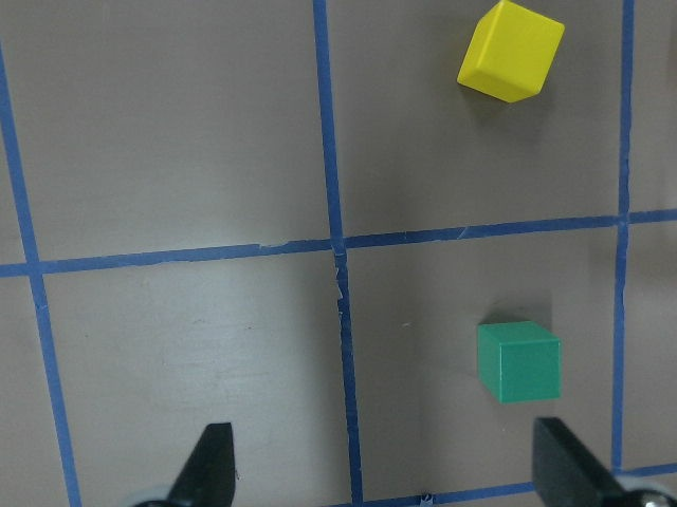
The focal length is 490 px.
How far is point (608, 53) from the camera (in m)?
0.389
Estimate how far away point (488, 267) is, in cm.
41.0
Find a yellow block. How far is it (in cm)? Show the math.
Location: (515, 41)
Opposite edges: (473, 37), (549, 67)
Apparent span = √((549 - 473)² + (67 - 37)²) = 82 px
True span ≈ 5.9 cm
Distance = focal length × true span / apparent span = 490 × 5.9 / 82 = 35.3 cm
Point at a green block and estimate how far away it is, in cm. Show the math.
Location: (518, 353)
Opposite edges: (478, 364), (560, 359)
Apparent span = √((560 - 478)² + (364 - 359)²) = 82 px
True span ≈ 6.5 cm
Distance = focal length × true span / apparent span = 490 × 6.5 / 82 = 38.8 cm
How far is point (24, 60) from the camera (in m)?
0.357
